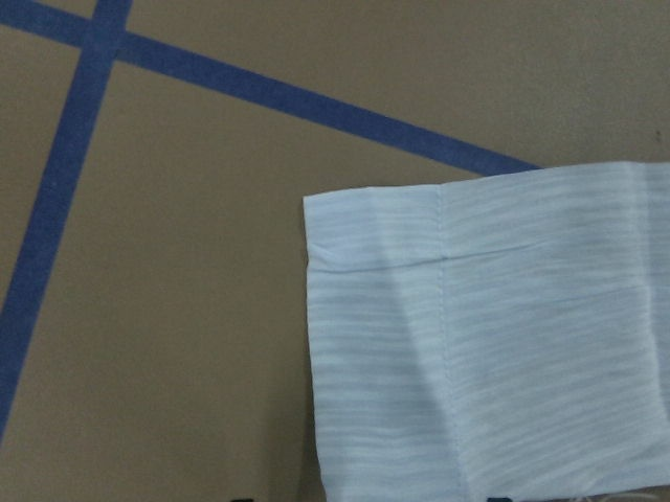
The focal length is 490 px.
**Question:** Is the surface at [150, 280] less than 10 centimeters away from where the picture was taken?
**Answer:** No.

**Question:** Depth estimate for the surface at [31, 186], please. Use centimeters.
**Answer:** 14.4 centimeters.

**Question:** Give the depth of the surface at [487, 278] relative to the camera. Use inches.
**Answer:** 6.7 inches.

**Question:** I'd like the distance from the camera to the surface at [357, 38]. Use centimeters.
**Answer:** 16.7 centimeters.

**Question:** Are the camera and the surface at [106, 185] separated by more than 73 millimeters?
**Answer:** Yes.

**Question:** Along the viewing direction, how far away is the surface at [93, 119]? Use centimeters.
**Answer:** 14.8 centimeters.

